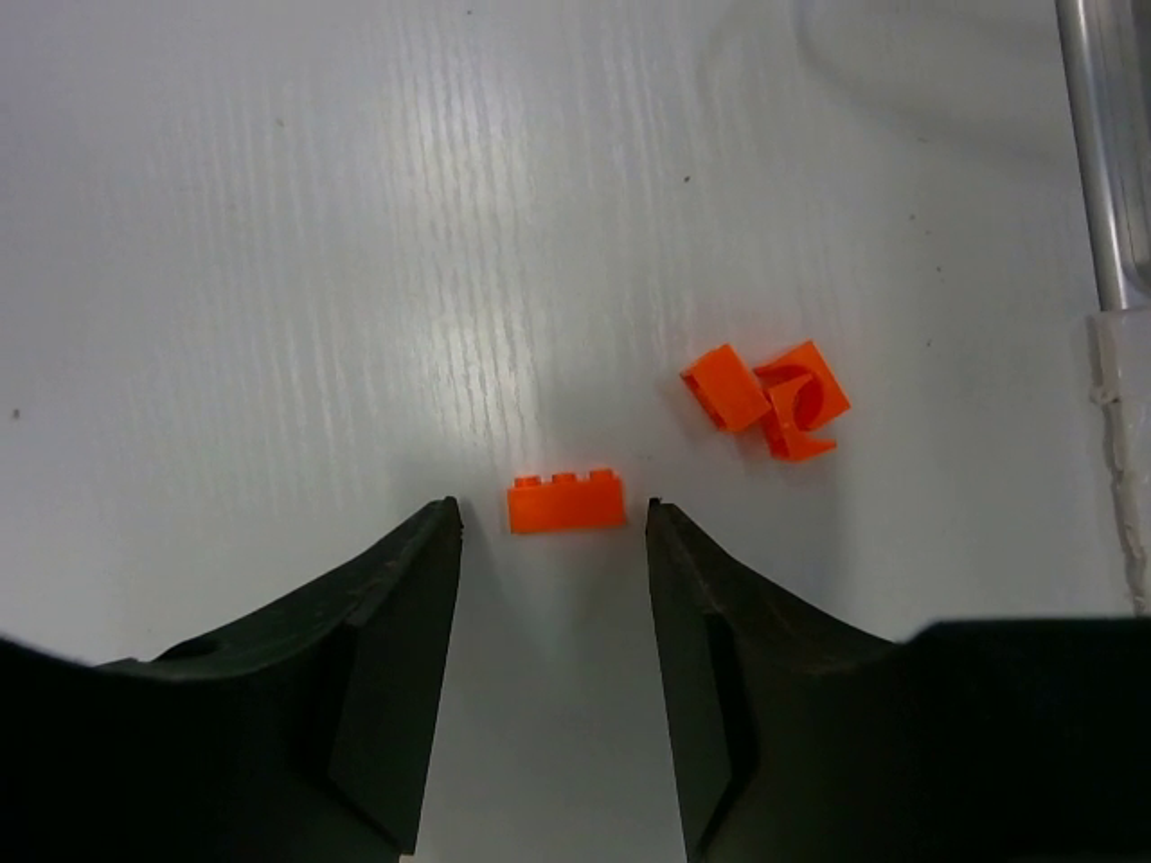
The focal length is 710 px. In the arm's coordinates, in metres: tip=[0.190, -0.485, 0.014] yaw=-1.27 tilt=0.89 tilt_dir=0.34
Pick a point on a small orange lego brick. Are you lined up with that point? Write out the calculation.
Small orange lego brick: at (567, 502)
Going straight down, the gripper lands at: (550, 519)
Error right in the image: about 0.003 m
Error up in the image: about 0.004 m
Image right, in the arm's axes = (cos(yaw), sin(yaw)) = (cos(-1.27), sin(-1.27)) = (0.296, -0.955)
Image up, in the arm's axes = (-sin(yaw), cos(yaw)) = (0.955, 0.296)
Move = error right * image right + error up * image up = 0.003 * (0.296, -0.955) + 0.004 * (0.955, 0.296) = (0.005, -0.002) m
Goal = tip + move = (0.190, -0.485) + (0.005, -0.002) = (0.195, -0.487) m
Distance to move = sqrt(0.005^2 + (-0.002)^2) = 0.005 m
Lined up (within 0.02 m)? 0.005 < 0.02, so yes
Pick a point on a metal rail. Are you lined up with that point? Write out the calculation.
Metal rail: at (1094, 144)
Going straight down, the gripper lands at: (550, 519)
Error right in the image: about 0.117 m
Error up in the image: about 0.080 m
Image right, in the arm's axes = (cos(yaw), sin(yaw)) = (cos(-1.27), sin(-1.27)) = (0.296, -0.955)
Image up, in the arm's axes = (-sin(yaw), cos(yaw)) = (0.955, 0.296)
Move = error right * image right + error up * image up = 0.117 * (0.296, -0.955) + 0.080 * (0.955, 0.296) = (0.111, -0.088) m
Goal = tip + move = (0.190, -0.485) + (0.111, -0.088) = (0.301, -0.573) m
Distance to move = sqrt(0.111^2 + (-0.088)^2) = 0.142 m
Lined up (within 0.02 m)? 0.142 >= 0.02, so no
